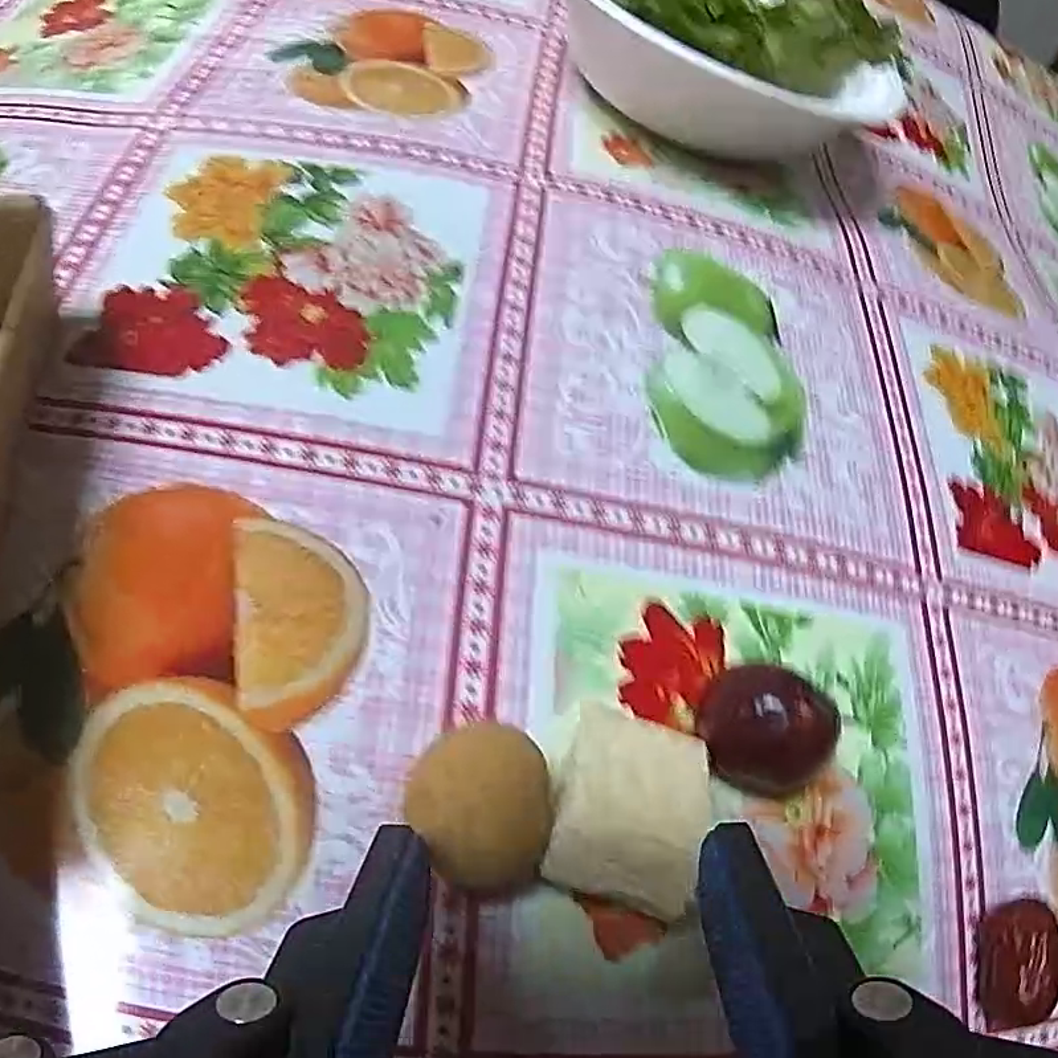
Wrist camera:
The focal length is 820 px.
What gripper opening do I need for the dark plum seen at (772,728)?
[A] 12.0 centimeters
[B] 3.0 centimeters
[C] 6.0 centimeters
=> B
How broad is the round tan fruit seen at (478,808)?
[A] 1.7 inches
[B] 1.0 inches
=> B
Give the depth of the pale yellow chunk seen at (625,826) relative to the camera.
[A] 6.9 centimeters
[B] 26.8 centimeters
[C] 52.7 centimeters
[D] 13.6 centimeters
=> D
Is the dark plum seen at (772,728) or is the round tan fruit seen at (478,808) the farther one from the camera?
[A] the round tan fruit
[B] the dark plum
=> B
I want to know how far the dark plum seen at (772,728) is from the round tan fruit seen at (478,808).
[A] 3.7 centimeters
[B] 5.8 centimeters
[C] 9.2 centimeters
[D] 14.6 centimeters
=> B
